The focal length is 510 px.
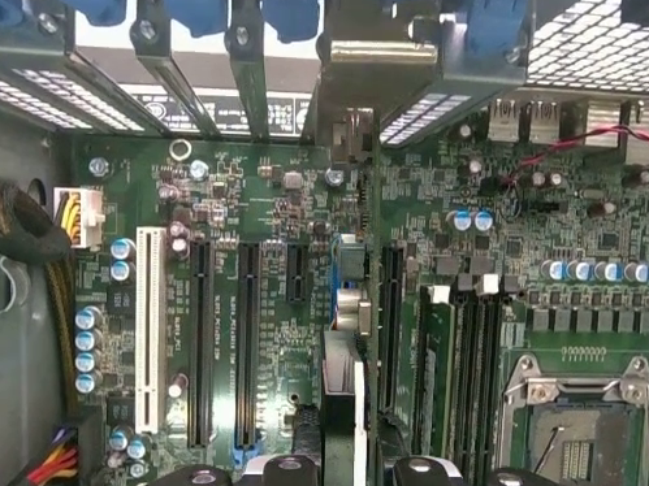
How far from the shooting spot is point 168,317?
220mm

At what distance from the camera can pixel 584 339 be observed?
0.779ft

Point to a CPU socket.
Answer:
(574, 434)

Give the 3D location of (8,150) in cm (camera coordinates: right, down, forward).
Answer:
(-10.9, -3.2, 17.6)

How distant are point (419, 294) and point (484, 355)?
0.135 feet

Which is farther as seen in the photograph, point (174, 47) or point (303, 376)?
point (303, 376)

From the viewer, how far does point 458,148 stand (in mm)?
228

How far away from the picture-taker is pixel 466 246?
23.1 centimetres

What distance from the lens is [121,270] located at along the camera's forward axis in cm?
21.1

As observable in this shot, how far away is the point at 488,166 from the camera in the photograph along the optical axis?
0.752 ft

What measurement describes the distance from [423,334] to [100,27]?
0.556 ft

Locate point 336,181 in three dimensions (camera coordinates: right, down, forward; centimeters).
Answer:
(0.5, -2.7, 22.3)

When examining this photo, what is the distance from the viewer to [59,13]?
4.25 inches

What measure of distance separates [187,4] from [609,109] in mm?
175

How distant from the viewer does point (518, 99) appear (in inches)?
8.27

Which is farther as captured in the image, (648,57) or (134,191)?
(134,191)

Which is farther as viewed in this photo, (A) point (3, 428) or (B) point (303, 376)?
(B) point (303, 376)

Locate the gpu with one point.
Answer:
[346, 394]

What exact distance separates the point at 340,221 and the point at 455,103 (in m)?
0.095
